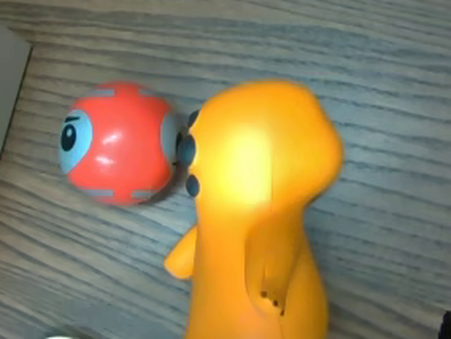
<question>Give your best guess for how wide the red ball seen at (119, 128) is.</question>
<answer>5.3 cm</answer>
